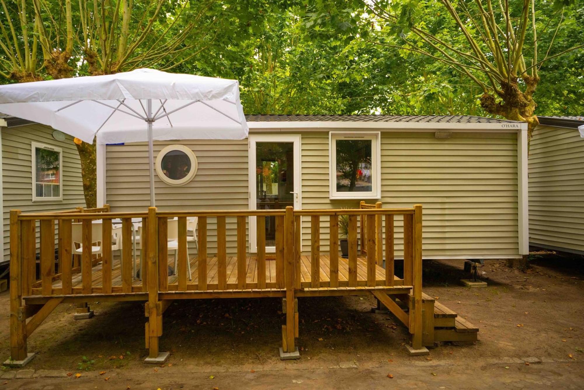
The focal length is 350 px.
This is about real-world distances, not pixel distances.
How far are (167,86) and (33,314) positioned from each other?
8.25 ft

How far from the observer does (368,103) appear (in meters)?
14.0

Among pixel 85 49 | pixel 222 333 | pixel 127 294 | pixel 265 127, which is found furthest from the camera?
pixel 85 49

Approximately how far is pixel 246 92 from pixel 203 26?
5.24m

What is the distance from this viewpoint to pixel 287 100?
12992mm

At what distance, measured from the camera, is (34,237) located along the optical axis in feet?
10.5

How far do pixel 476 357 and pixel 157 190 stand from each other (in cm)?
465

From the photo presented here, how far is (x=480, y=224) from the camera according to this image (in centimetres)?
569

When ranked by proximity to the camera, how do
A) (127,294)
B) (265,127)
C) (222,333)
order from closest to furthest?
(127,294) < (222,333) < (265,127)

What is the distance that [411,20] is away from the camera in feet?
18.5

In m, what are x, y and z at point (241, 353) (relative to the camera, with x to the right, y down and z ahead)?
(-0.50, 1.57, 3.45)

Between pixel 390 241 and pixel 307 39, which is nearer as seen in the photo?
pixel 390 241

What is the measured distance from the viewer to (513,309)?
4.70 meters

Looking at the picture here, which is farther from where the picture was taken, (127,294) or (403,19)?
(403,19)

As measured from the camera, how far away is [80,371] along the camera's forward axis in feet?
10.2

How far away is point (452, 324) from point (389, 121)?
3.12m

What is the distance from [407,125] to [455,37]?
644 cm

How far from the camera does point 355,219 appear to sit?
3.67 meters

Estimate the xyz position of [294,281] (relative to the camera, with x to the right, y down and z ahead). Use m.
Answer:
(0.02, 0.84, 3.40)

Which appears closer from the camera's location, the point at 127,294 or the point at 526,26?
the point at 127,294

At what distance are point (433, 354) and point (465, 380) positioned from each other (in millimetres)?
478

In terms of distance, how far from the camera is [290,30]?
1272 centimetres

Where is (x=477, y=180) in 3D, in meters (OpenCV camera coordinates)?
(3.03, -0.24, 5.70)
